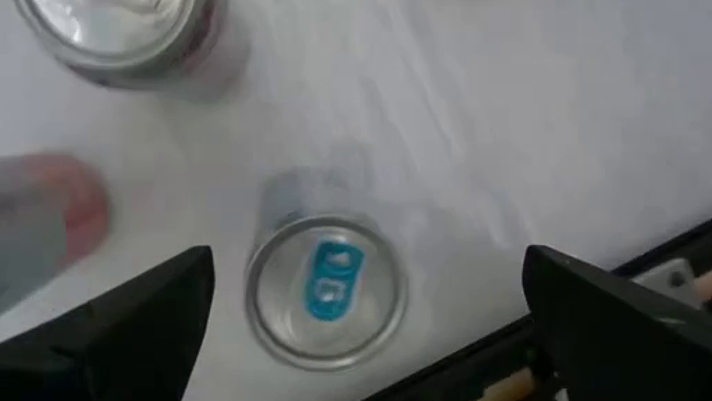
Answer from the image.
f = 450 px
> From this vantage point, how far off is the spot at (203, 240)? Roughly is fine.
About 27cm.
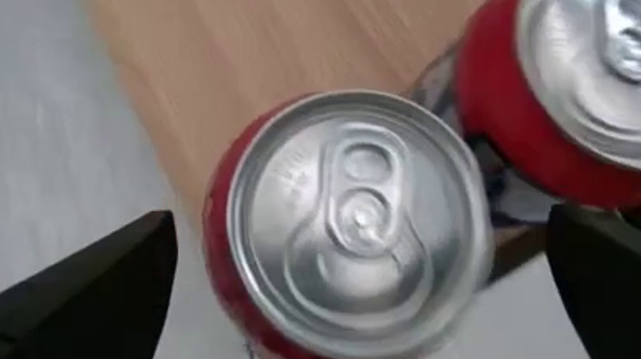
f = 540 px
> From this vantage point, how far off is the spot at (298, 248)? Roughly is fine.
About 11cm.
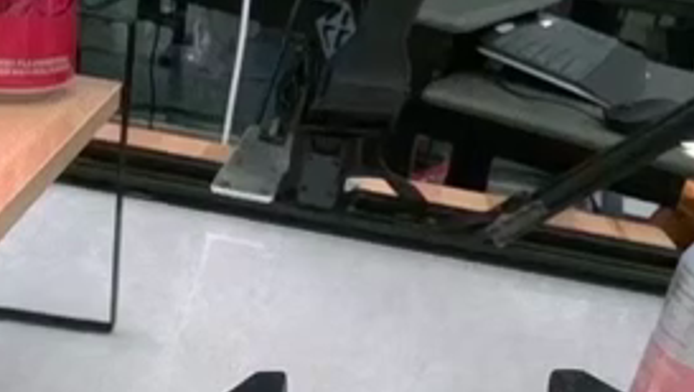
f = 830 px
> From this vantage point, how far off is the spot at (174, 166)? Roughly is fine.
About 69cm.
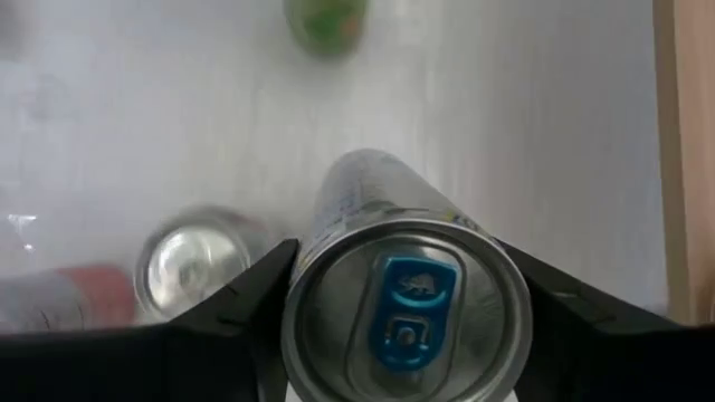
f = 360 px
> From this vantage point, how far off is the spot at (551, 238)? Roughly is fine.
About 32cm.
